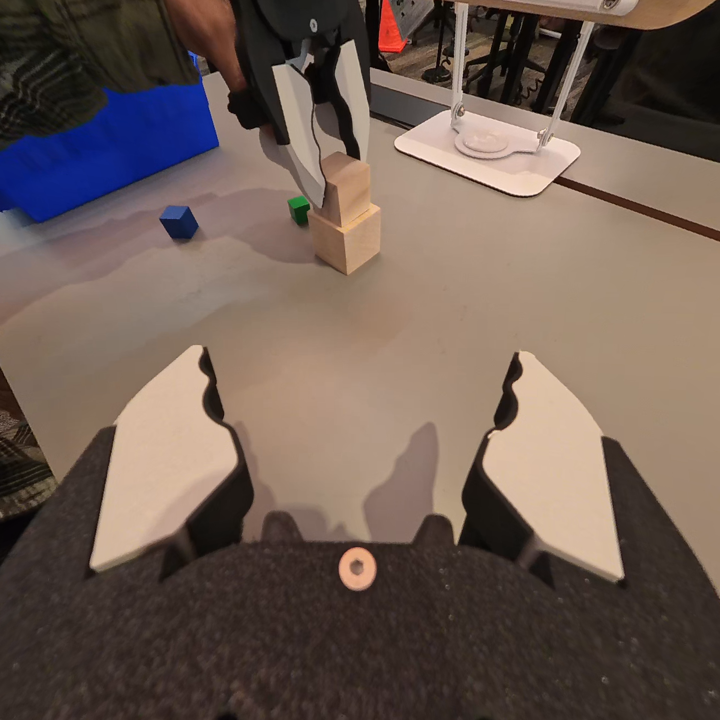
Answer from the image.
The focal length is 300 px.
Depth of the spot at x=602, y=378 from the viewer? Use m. 0.24 metres
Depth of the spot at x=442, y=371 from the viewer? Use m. 0.25 metres
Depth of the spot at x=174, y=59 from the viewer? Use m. 0.22 metres
